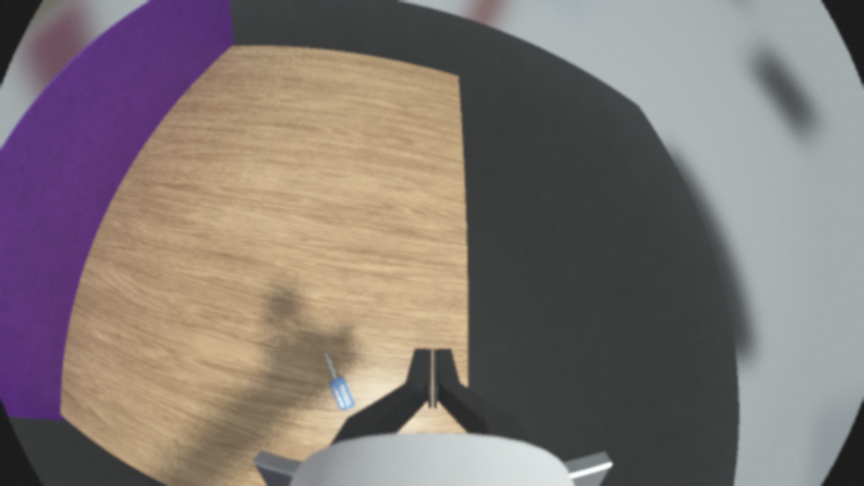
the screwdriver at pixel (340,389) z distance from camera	31.8 centimetres
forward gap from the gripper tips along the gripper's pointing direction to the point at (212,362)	14.2 centimetres
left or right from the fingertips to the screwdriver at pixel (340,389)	Left
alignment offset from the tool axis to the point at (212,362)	Left by 30.9 centimetres, down by 13.2 centimetres
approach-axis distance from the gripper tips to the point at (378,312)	26.1 centimetres
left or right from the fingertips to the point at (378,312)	Left
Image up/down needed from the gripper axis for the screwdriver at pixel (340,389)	Down
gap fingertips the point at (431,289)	31.0 centimetres
